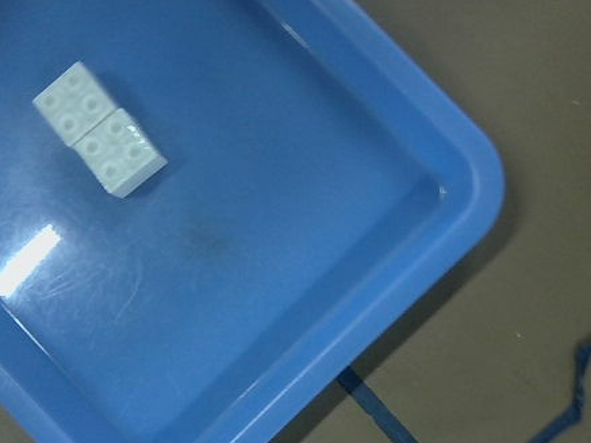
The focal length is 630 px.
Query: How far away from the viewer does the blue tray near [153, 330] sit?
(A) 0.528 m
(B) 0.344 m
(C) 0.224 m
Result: (B)
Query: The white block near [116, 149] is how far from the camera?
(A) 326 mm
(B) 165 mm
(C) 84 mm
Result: (A)
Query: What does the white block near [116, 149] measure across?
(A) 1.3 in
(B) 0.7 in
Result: (A)
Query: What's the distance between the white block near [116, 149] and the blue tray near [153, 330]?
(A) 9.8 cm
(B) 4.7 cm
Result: (A)
